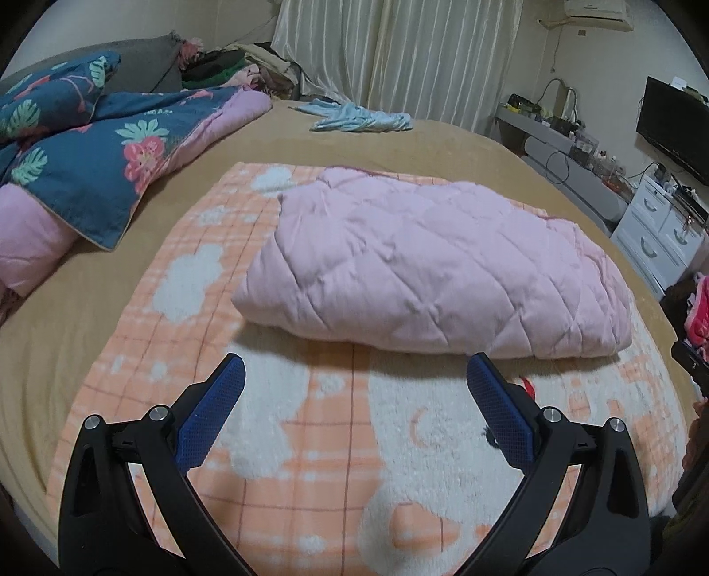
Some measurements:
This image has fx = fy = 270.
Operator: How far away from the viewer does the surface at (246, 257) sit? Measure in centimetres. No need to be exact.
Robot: 36 cm
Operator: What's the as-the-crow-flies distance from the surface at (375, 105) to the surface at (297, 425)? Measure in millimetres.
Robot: 2719 mm
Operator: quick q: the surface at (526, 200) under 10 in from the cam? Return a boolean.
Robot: false
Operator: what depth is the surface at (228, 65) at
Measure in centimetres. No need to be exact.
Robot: 124 cm
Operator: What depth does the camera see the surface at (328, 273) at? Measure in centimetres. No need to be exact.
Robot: 23 cm
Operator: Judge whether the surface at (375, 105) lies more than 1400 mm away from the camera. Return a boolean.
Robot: true
